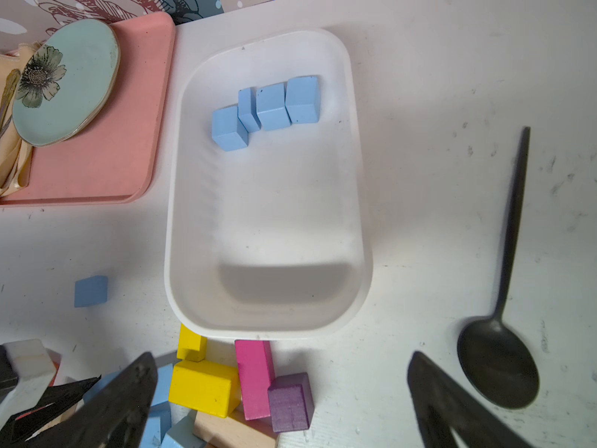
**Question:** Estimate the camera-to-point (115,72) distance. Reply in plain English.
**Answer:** About 321 mm from the camera.

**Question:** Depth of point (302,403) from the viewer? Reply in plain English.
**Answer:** 195 mm, roughly.

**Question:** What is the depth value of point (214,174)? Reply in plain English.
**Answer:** Around 280 mm.

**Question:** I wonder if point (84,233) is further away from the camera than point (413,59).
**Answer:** Yep.

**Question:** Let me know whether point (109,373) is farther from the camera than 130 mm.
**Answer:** Yep.

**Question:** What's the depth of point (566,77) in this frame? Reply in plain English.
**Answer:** Around 236 mm.

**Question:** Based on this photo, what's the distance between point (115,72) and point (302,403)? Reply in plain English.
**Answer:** Roughly 424 mm.

